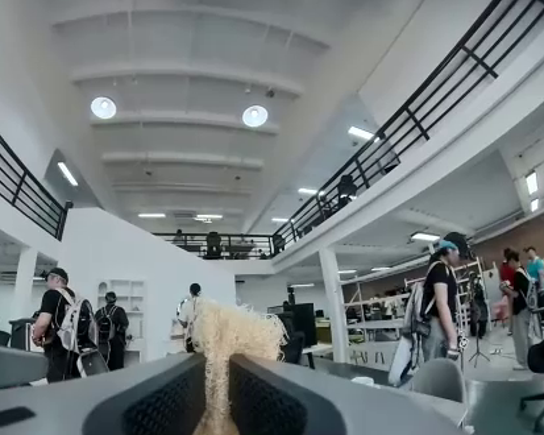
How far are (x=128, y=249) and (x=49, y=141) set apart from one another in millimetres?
3208

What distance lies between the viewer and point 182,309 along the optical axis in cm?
305.6

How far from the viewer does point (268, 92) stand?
4659 millimetres

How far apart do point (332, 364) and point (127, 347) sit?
151.00 inches

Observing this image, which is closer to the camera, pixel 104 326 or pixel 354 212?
pixel 104 326

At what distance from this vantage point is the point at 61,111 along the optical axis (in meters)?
2.76

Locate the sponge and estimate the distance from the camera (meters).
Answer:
[223,352], 0.089 meters

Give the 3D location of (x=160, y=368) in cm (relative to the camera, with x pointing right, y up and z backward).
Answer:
(-4.5, -6.4, -6.0)

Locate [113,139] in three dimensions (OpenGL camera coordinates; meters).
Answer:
(-4.018, 2.334, -4.205)

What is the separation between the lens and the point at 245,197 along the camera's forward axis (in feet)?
24.25

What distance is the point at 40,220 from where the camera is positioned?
2320 millimetres

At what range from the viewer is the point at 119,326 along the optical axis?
215.3 cm

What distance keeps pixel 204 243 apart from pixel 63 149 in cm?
453.4

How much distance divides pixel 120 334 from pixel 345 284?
4.25 metres

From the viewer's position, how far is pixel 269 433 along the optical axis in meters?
0.05

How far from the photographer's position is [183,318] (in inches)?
113.11

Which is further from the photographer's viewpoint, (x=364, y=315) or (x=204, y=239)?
(x=204, y=239)

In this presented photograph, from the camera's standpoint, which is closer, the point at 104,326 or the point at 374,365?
the point at 104,326
